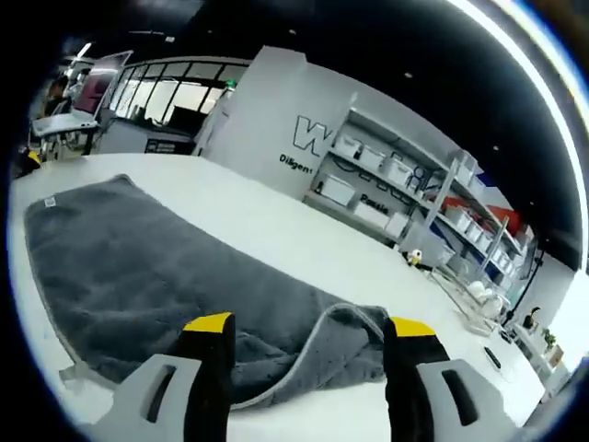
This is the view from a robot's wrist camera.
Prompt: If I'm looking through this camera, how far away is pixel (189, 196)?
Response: The depth is 46.7 centimetres.

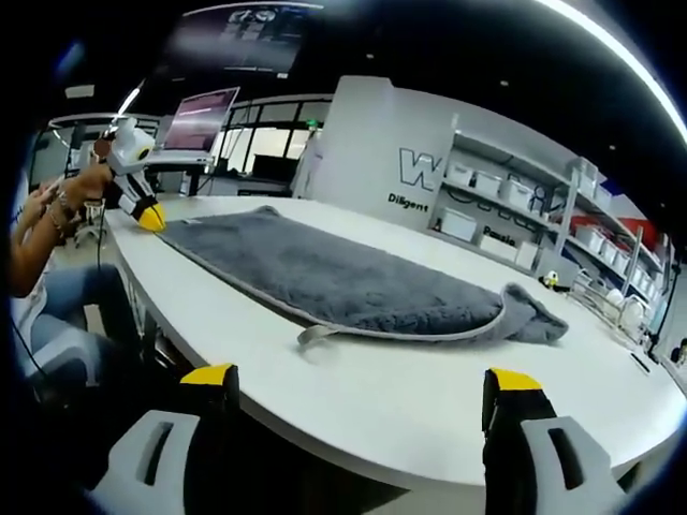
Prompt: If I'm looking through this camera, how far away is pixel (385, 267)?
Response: The depth is 37.7 centimetres.

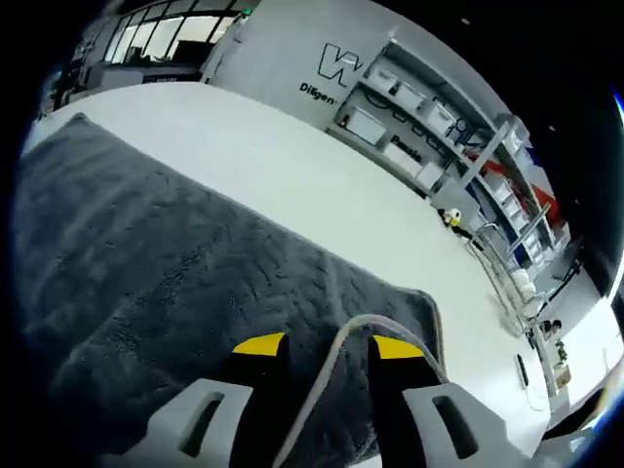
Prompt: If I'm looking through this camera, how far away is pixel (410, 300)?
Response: The depth is 23.0 centimetres.

